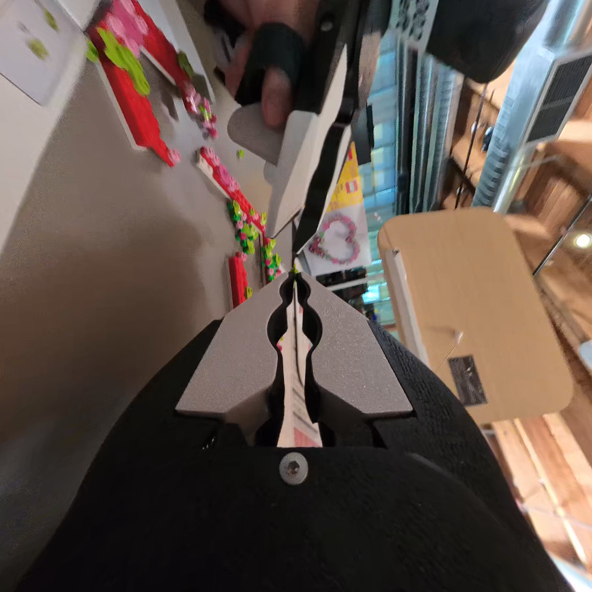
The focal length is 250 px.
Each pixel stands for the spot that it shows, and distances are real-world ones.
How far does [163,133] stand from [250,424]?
0.595 ft

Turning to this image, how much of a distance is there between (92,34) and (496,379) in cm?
52.5

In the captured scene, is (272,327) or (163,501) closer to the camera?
(163,501)

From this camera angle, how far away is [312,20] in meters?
0.133

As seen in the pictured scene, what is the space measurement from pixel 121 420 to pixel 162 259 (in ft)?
0.310

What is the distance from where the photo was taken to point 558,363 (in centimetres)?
37.1

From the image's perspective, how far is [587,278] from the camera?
287.2cm

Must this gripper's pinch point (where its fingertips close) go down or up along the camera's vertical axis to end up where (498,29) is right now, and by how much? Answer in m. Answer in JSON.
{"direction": "up", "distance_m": 0.123}

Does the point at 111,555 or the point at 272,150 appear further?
the point at 272,150

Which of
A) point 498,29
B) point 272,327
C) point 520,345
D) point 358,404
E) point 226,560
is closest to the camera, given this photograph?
point 226,560

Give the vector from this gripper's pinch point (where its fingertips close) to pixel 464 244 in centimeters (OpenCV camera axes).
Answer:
(28.6, -7.4, 26.8)

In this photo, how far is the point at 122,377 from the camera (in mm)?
102

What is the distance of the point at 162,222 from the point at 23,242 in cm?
6.9

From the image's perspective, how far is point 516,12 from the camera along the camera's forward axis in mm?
120

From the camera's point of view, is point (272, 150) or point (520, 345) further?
point (520, 345)

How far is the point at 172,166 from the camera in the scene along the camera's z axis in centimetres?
15.2

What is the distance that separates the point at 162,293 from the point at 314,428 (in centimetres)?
30.5

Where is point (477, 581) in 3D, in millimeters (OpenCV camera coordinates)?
(27, 43, 37)

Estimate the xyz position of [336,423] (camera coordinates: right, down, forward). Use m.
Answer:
(0.011, 0.036, 0.071)

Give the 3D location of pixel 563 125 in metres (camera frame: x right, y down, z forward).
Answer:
(2.346, -1.493, 2.181)

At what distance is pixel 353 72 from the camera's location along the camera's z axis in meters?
0.148

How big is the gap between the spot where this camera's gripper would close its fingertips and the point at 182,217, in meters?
0.083

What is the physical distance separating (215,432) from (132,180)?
0.431 feet

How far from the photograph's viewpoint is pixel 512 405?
0.357 metres

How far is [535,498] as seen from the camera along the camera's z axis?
14.627 ft

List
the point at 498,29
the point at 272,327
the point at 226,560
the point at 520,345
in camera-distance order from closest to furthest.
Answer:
the point at 226,560
the point at 272,327
the point at 498,29
the point at 520,345

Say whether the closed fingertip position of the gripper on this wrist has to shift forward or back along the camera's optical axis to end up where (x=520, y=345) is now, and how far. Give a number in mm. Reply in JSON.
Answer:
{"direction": "forward", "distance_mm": 225}
